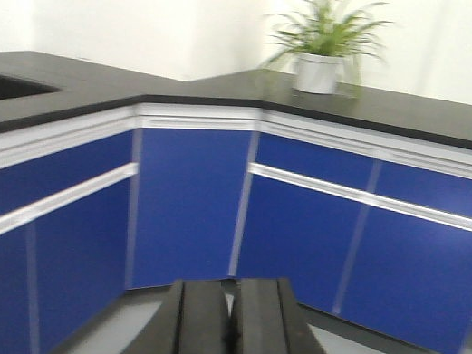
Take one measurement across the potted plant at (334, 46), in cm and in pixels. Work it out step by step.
Actual size ≈ 44.3 cm
Opposite edges: (273, 42), (376, 50)
Size in the image = sqrt((376 - 273)^2 + (50 - 42)^2) = 103 px
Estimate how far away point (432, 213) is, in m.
1.298
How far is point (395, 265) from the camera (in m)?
1.386
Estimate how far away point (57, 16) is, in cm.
165.9
